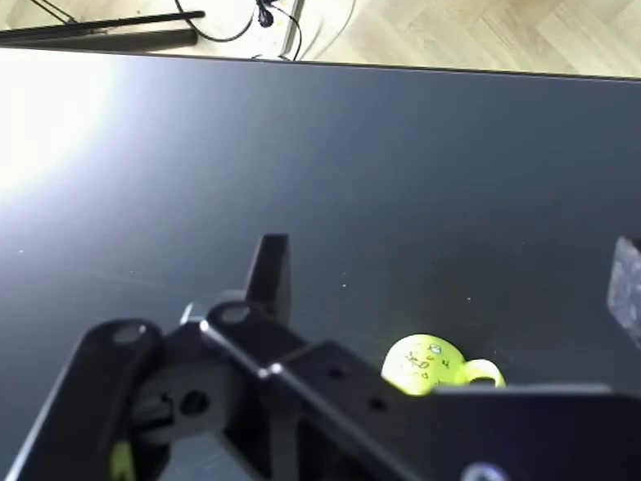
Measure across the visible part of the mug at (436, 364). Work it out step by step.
Physical span ≈ 10.2 cm
Edges: (383, 364), (494, 364)
Span in pixels = 494 − 383 = 111 px
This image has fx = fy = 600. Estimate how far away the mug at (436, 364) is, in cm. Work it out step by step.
Depth = focal length × physical span ÷ span in pixels = 600 × 10.2 ÷ 111 = 55.1 cm
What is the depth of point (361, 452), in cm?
7.8
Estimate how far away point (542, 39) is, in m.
1.243
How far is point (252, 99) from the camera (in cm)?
55.9
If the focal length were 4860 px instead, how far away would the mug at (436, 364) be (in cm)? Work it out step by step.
Depth = focal length × physical span ÷ span in pixels = 4860 × 10.2 ÷ 111 = 446.6 cm
